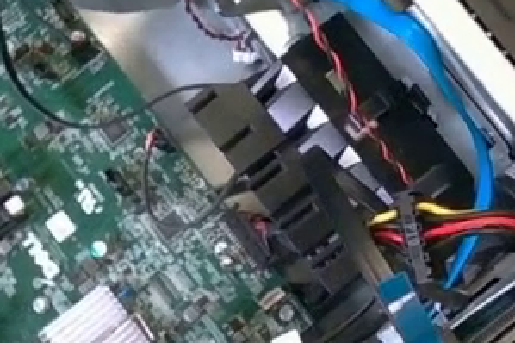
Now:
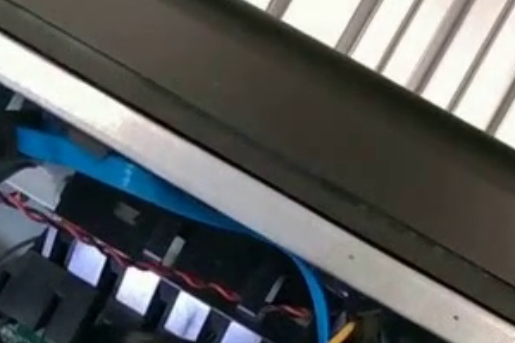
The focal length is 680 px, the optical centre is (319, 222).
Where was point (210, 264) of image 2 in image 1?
[396, 150]
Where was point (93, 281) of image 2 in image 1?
[285, 128]
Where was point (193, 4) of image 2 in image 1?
out of view
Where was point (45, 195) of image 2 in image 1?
[276, 42]
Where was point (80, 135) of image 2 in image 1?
out of view
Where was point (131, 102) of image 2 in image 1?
out of view
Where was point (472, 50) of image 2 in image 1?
out of view
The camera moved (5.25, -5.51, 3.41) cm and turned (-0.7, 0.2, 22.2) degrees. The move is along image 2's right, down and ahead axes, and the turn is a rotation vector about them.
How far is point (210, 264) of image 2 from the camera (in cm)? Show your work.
Same point in image 1: (396, 150)
Lens distortion: small
With the camera's turn undone = (396, 150) rotated by (0.7, -0.2, -22.2) degrees = (359, 118)
Shift in x = 359 - 210 = 149 px
Pixels from centre = 359 - 319 = 40 px
Depth = (focal length · move right - pixels from centre · move ahead) / shift = (680 · 5.25 - 40 · 3.41) / 149 = (3570 - 136.4) / 149 = 3433.6 / 149 = 23.0 cm
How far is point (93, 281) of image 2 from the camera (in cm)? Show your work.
Same point in image 1: (285, 128)
Lens distortion: small
With the camera's turn undone = (285, 128) rotated by (0.7, -0.2, -22.2) degrees = (248, 140)
Shift in x = 248 - 93 = 155 px
Pixels from centre = 248 - 319 = -71 px
Depth = (focal length · move right - pixels from centre · move ahead) / shift = (680 · 5.25 - (-71) · 3.41) / 155 = (3570 - (-242.11)) / 155 = 3812.11 / 155 = 24.6 cm
